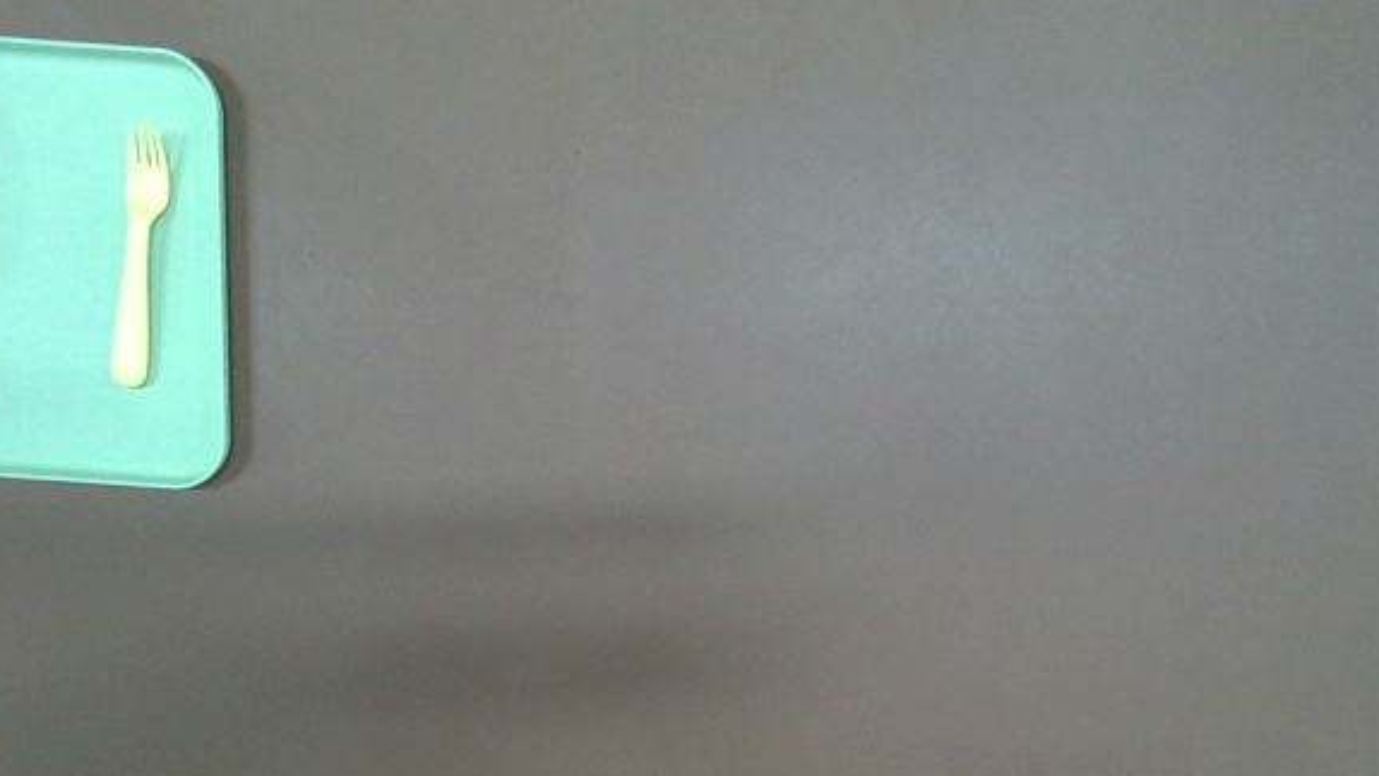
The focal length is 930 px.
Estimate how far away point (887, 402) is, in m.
0.58
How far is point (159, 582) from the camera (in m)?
0.62
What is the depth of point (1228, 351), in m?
0.57
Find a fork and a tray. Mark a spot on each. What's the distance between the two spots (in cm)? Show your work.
Fork: at (147, 195), depth ≈ 56.5 cm
Tray: at (56, 104), depth ≈ 56.0 cm
Gap across the image ≈ 7.4 cm
Depth gap = 56.5 − 56.0 = 0.5 cm
Total distance = √(gap across the image² + depth gap²) = √(7.4² + 0.5²) = 7.4 cm
